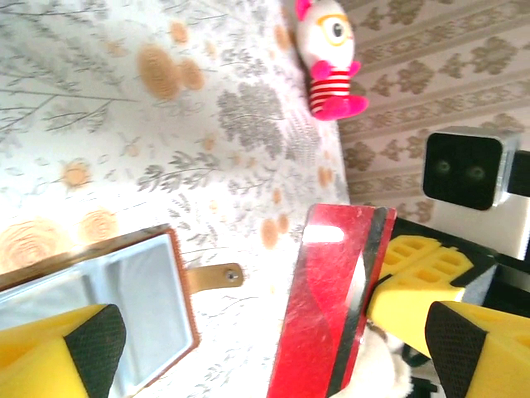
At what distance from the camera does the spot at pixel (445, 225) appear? approximately 20.1 cm
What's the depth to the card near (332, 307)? approximately 12.2 cm
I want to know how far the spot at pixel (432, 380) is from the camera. approximately 43.0 cm
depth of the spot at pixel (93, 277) approximately 19.8 cm
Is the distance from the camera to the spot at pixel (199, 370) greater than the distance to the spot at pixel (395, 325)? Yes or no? yes
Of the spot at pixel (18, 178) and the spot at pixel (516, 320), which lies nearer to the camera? the spot at pixel (516, 320)
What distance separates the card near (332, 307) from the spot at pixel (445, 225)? approximately 12.1 cm
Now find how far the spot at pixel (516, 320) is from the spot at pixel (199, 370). approximately 26.7 cm
